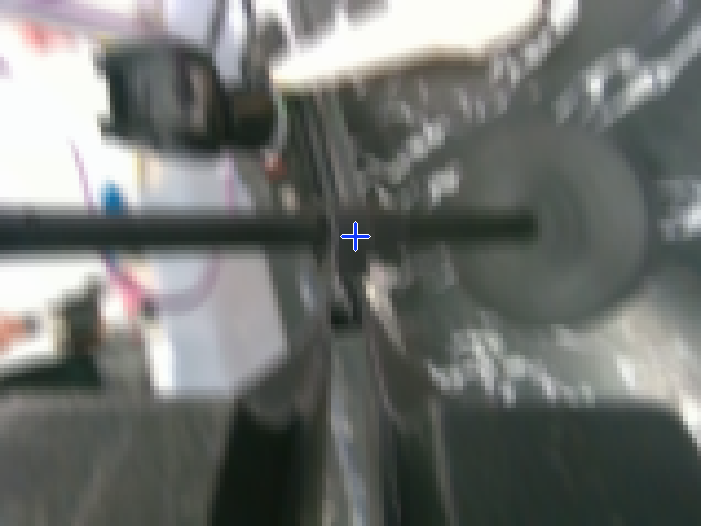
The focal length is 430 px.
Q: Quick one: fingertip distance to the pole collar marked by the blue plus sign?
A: 1.2 in
